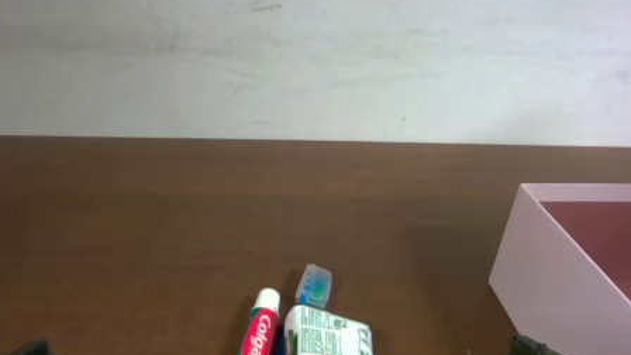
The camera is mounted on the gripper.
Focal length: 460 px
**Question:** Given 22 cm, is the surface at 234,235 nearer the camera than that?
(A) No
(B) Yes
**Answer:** (A)

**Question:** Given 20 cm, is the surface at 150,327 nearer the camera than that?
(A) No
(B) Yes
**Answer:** (A)

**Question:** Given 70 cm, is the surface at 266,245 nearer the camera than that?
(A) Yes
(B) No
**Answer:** (A)

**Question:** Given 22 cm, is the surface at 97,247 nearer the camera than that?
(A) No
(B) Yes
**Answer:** (A)

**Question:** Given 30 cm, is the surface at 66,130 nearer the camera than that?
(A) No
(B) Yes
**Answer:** (A)

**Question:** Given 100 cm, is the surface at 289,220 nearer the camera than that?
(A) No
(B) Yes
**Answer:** (B)

